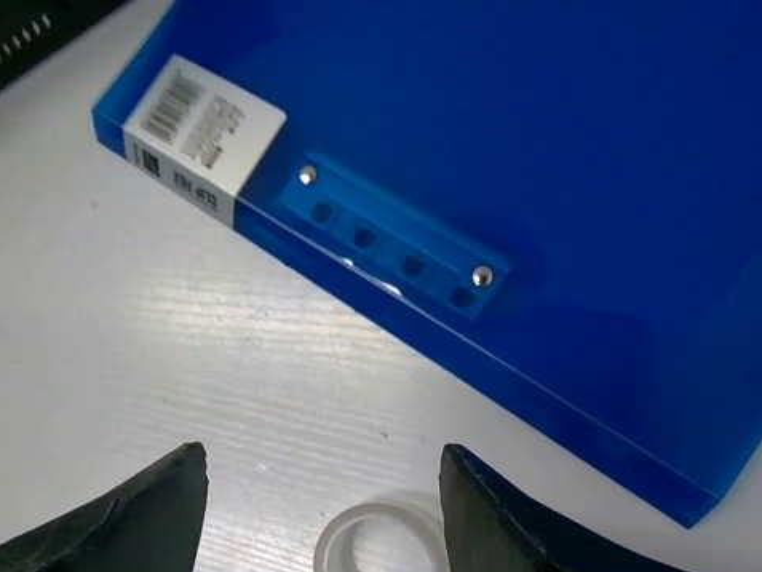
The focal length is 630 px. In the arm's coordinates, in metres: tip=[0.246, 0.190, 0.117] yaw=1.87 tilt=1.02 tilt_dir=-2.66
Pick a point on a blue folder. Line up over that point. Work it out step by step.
Blue folder: at (575, 198)
Spot straight below the gripper: (411, 457)
Gap right in the picture: about 0.067 m
Gap up in the picture: about 0.099 m
Picture right, in the arm's axes = (cos(yaw), sin(yaw)) = (cos(1.87), sin(1.87)) = (-0.295, 0.956)
Picture up, in the arm's axes = (-sin(yaw), cos(yaw)) = (-0.956, -0.295)
Move = gap right * picture right + gap up * picture up = 0.067 * (-0.295, 0.956) + 0.099 * (-0.956, -0.295) = (-0.114, 0.035) m
New position = tip + move = (0.246, 0.190) + (-0.114, 0.035) = (0.132, 0.225) m
Distance to move = sqrt((-0.114)^2 + 0.035^2) = 0.119 m
Lined up before the move (within 0.02 m)? 0.119 >= 0.02, so no
